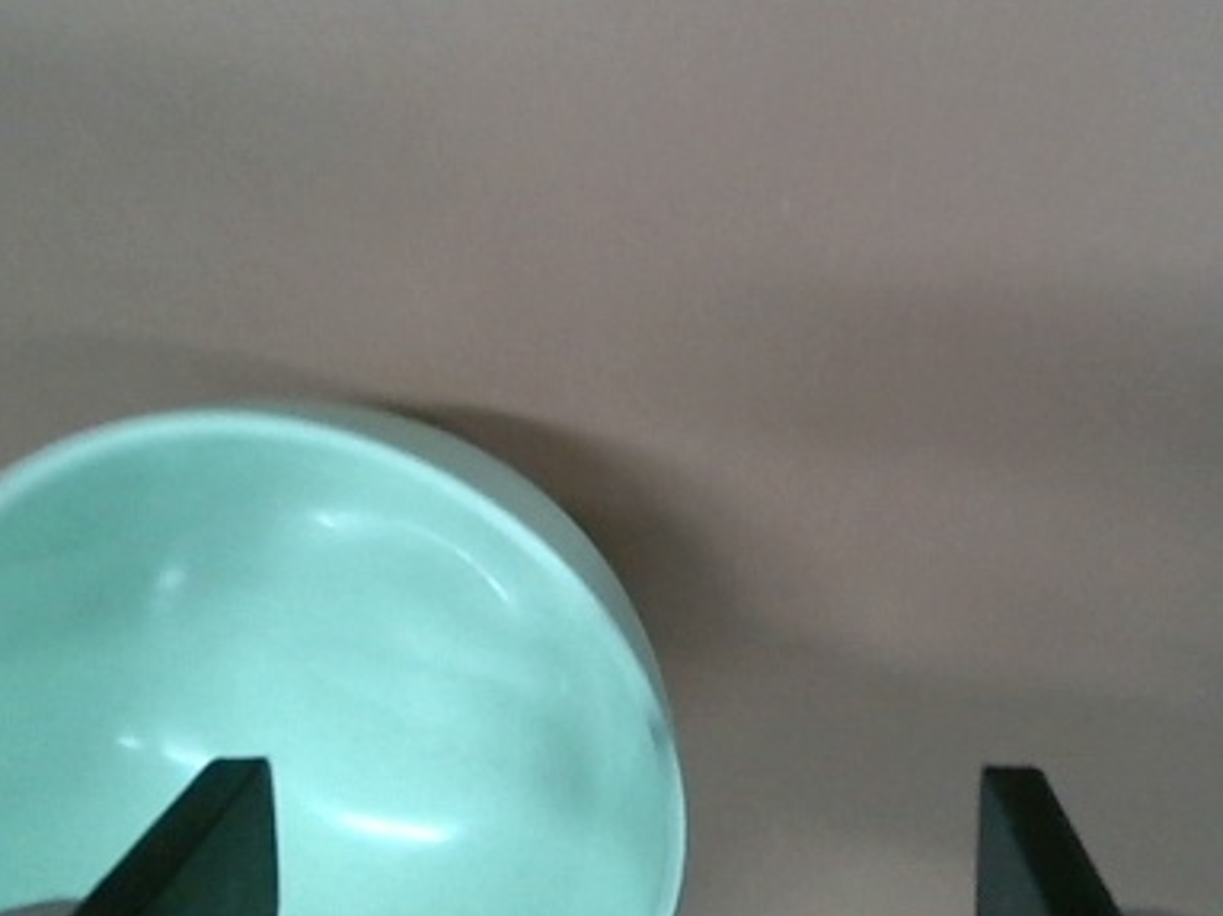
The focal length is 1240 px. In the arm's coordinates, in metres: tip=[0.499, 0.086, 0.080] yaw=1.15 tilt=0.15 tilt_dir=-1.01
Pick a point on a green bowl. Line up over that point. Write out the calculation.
Green bowl: pixel (333, 595)
Where the gripper would land: (694, 551)
Error right in the image ≈ -0.073 m
Error up in the image ≈ -0.010 m
Image right, in the arm's axes = (cos(yaw), sin(yaw)) = (cos(1.15), sin(1.15)) = (0.408, 0.913)
Image up, in the arm's axes = (-sin(yaw), cos(yaw)) = (-0.913, 0.408)
Move = error right × image right + error up × image up = -0.073 × (0.408, 0.913) + (-0.010) × (-0.913, 0.408) = (-0.021, -0.071) m
Target = tip + move = (0.499, 0.086) + (-0.021, -0.071) = (0.478, 0.015) m
Distance to move = √((-0.021)² + (-0.071)²) = 0.074 m
Already lined up (within 0.02 m)? 0.074 ≥ 0.02, so no
